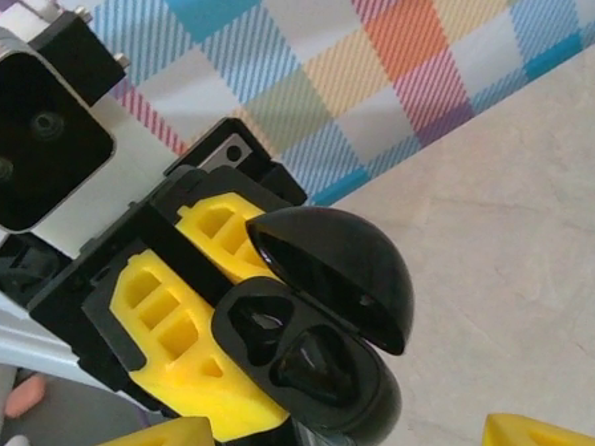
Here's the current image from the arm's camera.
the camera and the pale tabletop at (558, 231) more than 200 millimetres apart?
yep

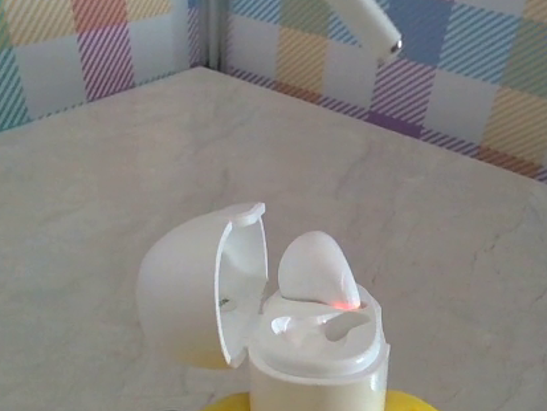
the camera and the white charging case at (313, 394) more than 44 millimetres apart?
yep

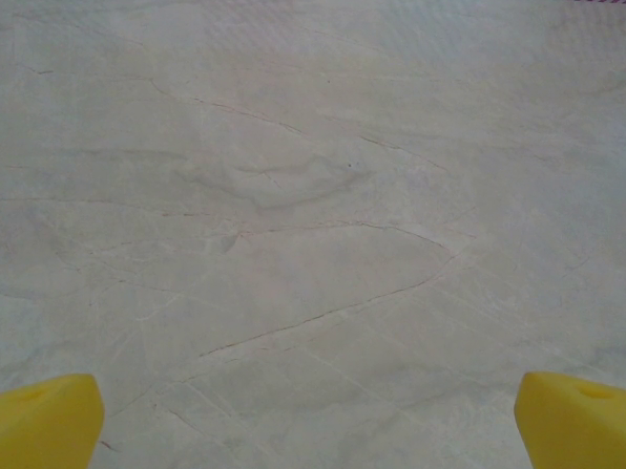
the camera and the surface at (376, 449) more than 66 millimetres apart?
yep

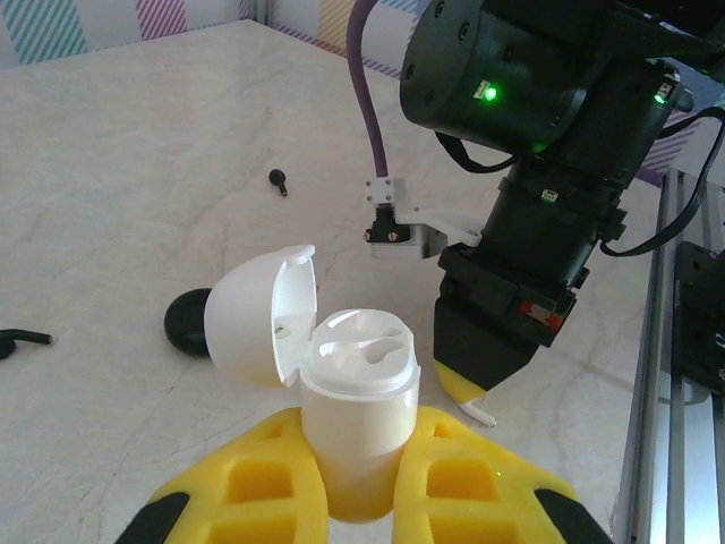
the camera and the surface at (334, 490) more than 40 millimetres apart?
yep

